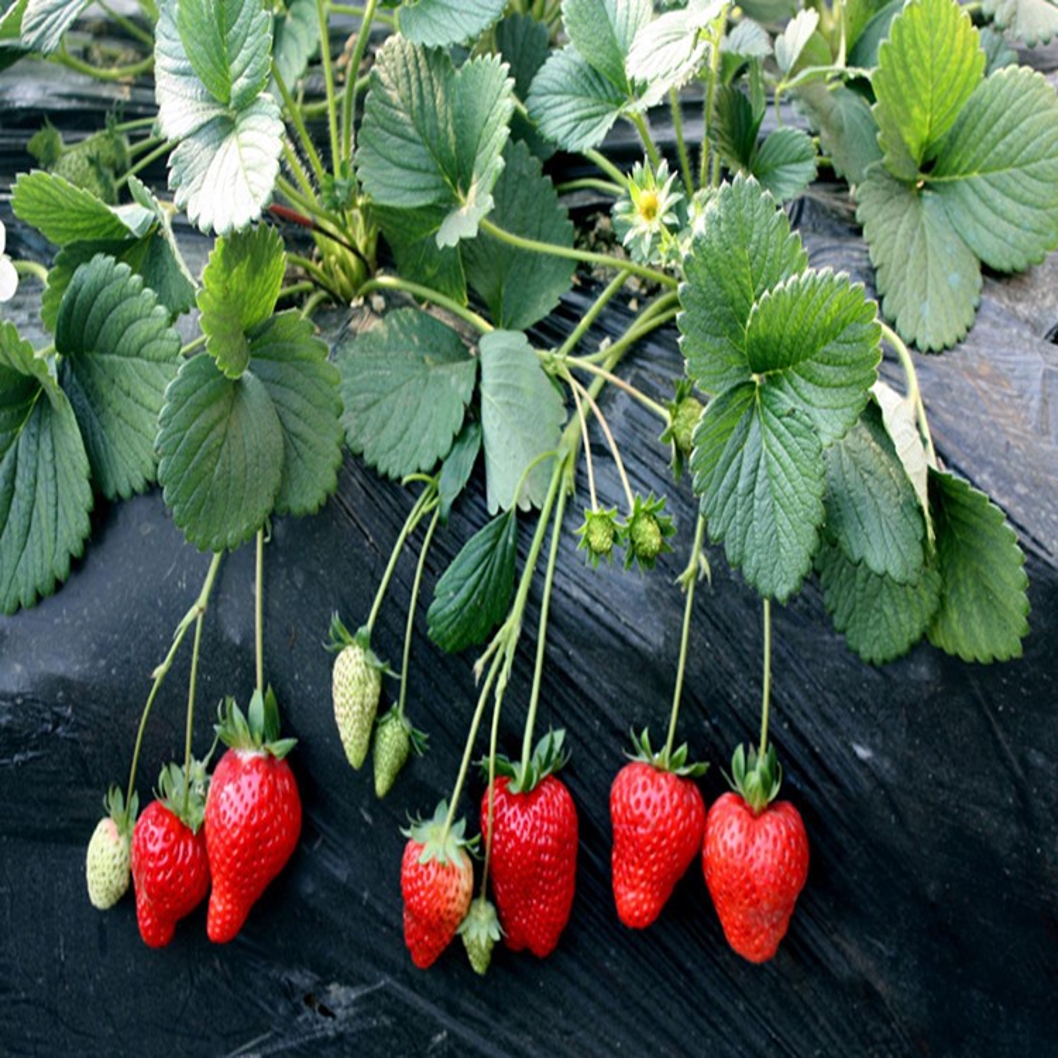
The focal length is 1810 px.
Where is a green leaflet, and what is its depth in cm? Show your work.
Pixel: (114, 371)
Edges: (106, 258), (126, 495)
Apparent span = √((126 - 106)² + (495 - 258)²) = 238 px
Real span ≈ 5.9 cm
Depth = focal length · real span / apparent span = 1810 · 5.9 / 238 = 44.9 cm
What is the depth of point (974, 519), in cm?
42.6
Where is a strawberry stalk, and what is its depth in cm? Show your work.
Pixel: (168, 665)
Edges: (126, 803), (219, 552)
Apparent span = √((219 - 126)² + (803 - 552)²) = 268 px
Real span ≈ 7.0 cm
Depth = focal length · real span / apparent span = 1810 · 7.0 / 268 = 47.3 cm
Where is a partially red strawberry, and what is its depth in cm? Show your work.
Pixel: (248, 814)
Edges: (226, 941), (268, 690)
Apparent span = √((268 - 226)² + (941 - 690)²) = 254 px
Real span ≈ 6.6 cm
Depth = focal length · real span / apparent span = 1810 · 6.6 / 254 = 47.0 cm
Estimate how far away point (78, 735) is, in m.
0.497
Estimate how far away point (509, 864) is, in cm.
45.6
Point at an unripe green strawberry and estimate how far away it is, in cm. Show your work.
Pixel: (354, 690)
Edges: (336, 614), (359, 766)
Apparent span = √((359 - 336)² + (766 - 614)²) = 154 px
Real span ≈ 3.9 cm
Depth = focal length · real span / apparent span = 1810 · 3.9 / 154 = 45.8 cm
